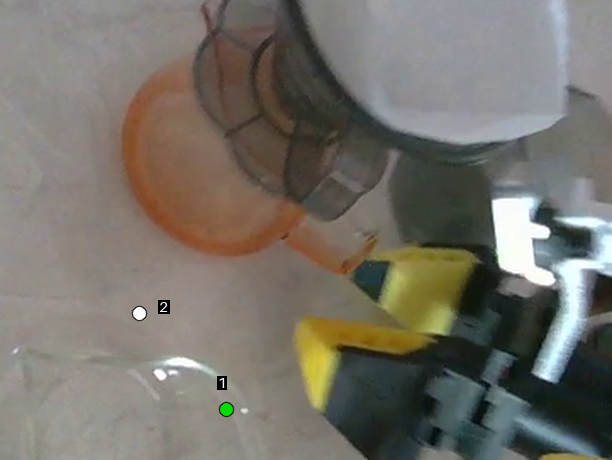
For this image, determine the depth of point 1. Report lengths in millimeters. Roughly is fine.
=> Estimated at 323 millimeters.
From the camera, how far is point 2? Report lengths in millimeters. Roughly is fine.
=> Depth: 309 millimeters.
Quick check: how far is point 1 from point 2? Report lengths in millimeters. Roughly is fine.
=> Best guess: 64 millimeters.
